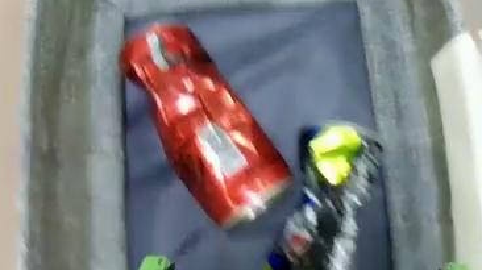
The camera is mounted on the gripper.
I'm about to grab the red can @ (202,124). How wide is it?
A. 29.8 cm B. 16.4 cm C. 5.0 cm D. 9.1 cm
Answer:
C
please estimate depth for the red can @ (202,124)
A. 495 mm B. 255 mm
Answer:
B
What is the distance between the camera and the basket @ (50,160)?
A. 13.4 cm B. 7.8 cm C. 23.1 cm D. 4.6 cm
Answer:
C
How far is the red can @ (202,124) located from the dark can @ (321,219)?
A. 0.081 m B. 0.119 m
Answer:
A
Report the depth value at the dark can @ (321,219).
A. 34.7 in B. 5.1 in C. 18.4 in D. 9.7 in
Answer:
D
